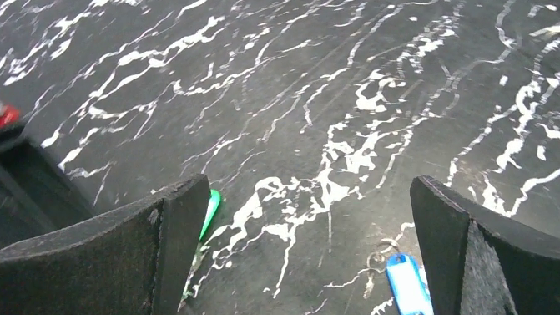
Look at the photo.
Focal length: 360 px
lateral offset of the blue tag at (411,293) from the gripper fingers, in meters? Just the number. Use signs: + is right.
+0.064

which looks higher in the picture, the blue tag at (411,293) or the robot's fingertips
the robot's fingertips

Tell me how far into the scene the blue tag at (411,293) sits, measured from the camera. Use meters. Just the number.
0.243

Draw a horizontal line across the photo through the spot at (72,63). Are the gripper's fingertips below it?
yes

